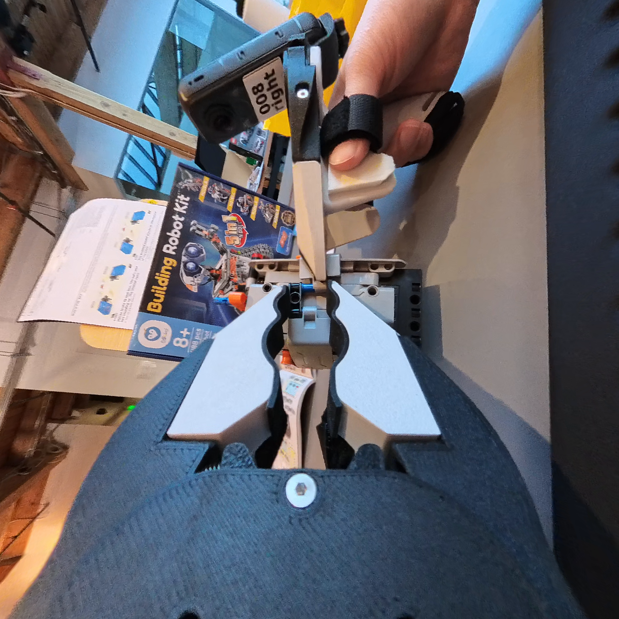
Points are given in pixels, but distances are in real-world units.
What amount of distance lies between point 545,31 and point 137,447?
227 mm

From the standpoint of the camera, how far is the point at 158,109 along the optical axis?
4394mm

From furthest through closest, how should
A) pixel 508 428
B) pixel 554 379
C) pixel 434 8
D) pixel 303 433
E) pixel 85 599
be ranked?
pixel 303 433
pixel 434 8
pixel 508 428
pixel 554 379
pixel 85 599

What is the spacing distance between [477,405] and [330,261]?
0.344 feet

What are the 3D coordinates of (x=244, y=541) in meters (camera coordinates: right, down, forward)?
(-0.011, 0.039, 0.044)

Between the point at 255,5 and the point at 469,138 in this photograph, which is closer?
the point at 469,138

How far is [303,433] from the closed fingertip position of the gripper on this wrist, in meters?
0.207

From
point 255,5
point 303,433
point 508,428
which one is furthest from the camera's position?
point 255,5

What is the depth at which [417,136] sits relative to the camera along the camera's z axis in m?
0.165

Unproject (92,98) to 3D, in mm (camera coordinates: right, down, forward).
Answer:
(-2110, -2047, 2524)

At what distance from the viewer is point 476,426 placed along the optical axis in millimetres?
65

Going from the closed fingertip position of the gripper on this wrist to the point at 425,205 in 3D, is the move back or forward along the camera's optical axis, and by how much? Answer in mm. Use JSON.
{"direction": "forward", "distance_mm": 38}

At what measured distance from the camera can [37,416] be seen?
4.766m

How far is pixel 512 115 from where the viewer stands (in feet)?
0.471

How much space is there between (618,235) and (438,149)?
0.474 feet

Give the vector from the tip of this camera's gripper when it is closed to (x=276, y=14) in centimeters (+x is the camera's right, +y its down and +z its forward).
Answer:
(-8.8, -77.2, 54.0)

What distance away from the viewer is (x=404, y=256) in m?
0.200

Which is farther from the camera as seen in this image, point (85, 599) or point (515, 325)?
point (515, 325)

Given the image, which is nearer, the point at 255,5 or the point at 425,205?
the point at 425,205

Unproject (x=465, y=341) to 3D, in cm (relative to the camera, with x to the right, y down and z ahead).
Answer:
(8.4, 1.7, 14.0)

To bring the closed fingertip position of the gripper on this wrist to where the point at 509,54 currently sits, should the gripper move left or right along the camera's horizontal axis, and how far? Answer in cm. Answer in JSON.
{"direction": "right", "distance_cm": 11.9}

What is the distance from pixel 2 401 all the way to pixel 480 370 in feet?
16.890

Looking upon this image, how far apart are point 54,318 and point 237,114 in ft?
1.777

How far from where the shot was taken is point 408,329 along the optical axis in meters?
0.152

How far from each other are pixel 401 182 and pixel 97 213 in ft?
2.114

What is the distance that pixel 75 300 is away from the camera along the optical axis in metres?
0.502

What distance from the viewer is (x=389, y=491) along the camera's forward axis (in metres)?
0.050
